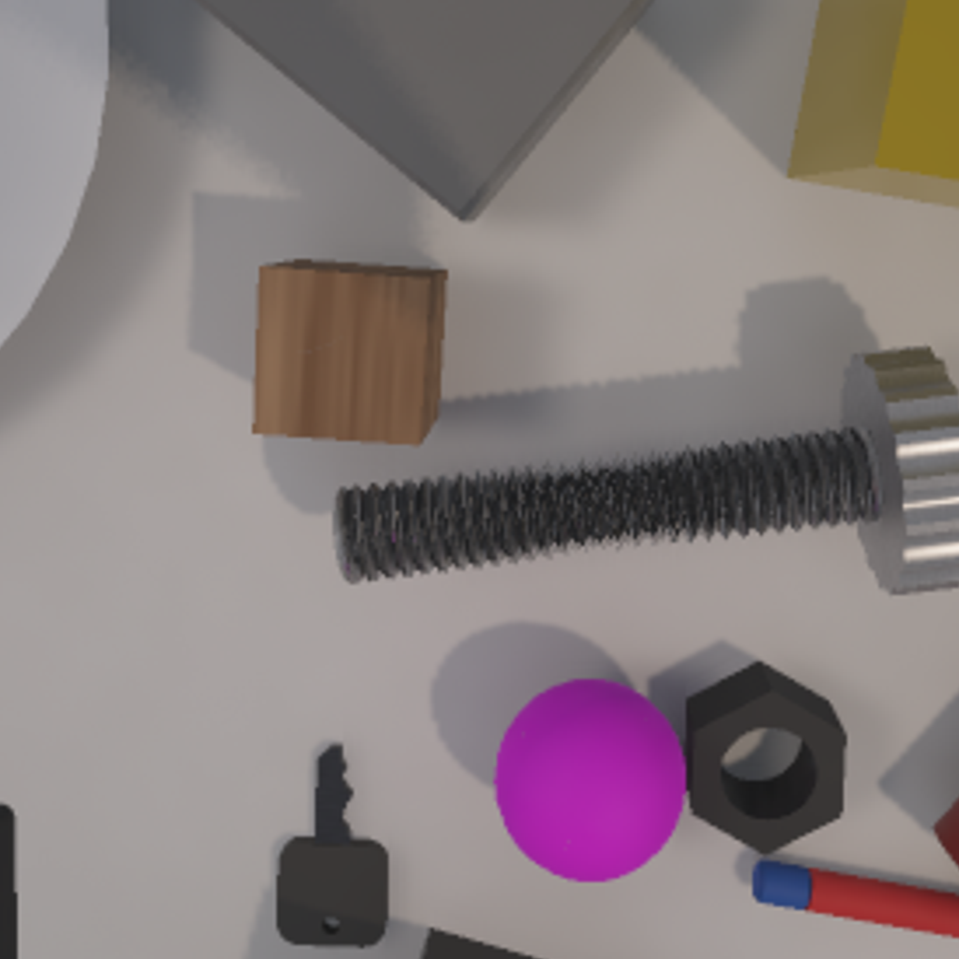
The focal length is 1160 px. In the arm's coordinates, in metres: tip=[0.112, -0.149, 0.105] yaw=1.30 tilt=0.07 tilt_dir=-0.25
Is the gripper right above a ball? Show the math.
Ball: at (589, 778)
Where the gripper would land: (568, 541)
Error right in the picture ≈ 0.004 m
Error up in the picture ≈ -0.044 m
Picture right, in the arm's axes = (cos(yaw), sin(yaw)) = (cos(1.30), sin(1.30)) = (0.267, 0.964)
Picture up, in the arm's axes = (-sin(yaw), cos(yaw)) = (-0.964, 0.267)
Move = error right × picture right + error up × picture up = 0.004 × (0.267, 0.964) + (-0.044) × (-0.964, 0.267) = (0.043, -0.008) m
Goal = tip + move = (0.112, -0.149) + (0.043, -0.008) = (0.155, -0.157) m
Length of the move = √(0.043² + (-0.008)²) = 0.044 m
Lined up (within 0.02 m)? 0.044 ≥ 0.02, so no
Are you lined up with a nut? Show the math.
Nut: at (785, 792)
Where the gripper would land: (568, 541)
Error right in the picture ≈ 0.047 m
Error up in the picture ≈ -0.063 m
Picture right, in the arm's axes = (cos(yaw), sin(yaw)) = (cos(1.30), sin(1.30)) = (0.267, 0.964)
Picture up, in the arm's axes = (-sin(yaw), cos(yaw)) = (-0.964, 0.267)
Move = error right × picture right + error up × picture up = 0.047 × (0.267, 0.964) + (-0.063) × (-0.964, 0.267) = (0.073, 0.028) m
Goal = tip + move = (0.112, -0.149) + (0.073, 0.028) = (0.185, -0.121) m
Length of the move = √(0.073² + 0.028²) = 0.078 m
Lined up (within 0.02 m)? 0.078 ≥ 0.02, so no
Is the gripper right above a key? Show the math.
Key: at (334, 873)
Where the gripper would land: (568, 541)
Error right in the picture ≈ -0.053 m
Error up in the picture ≈ -0.084 m
Picture right, in the arm's axes = (cos(yaw), sin(yaw)) = (cos(1.30), sin(1.30)) = (0.267, 0.964)
Picture up, in the arm's axes = (-sin(yaw), cos(yaw)) = (-0.964, 0.267)
Move = error right × picture right + error up × picture up = -0.053 × (0.267, 0.964) + (-0.084) × (-0.964, 0.267) = (0.067, -0.074) m
Goal = tip + move = (0.112, -0.149) + (0.067, -0.074) = (0.179, -0.223) m
Length of the move = √(0.067² + (-0.074)²) = 0.100 m
Lined up (within 0.02 m)? 0.100 ≥ 0.02, so no
